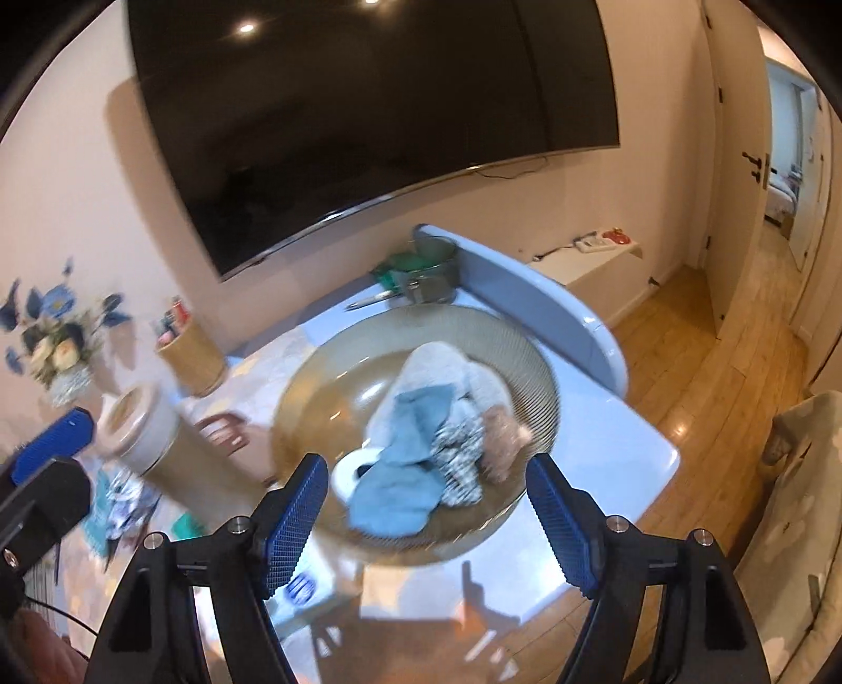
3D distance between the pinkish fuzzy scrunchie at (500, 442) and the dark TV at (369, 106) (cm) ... 45
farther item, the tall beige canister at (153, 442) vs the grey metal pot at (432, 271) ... grey metal pot
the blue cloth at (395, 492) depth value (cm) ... 26
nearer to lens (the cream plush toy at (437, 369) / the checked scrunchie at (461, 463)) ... checked scrunchie
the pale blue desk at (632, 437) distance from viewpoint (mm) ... 278
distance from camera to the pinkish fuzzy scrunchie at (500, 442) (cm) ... 26
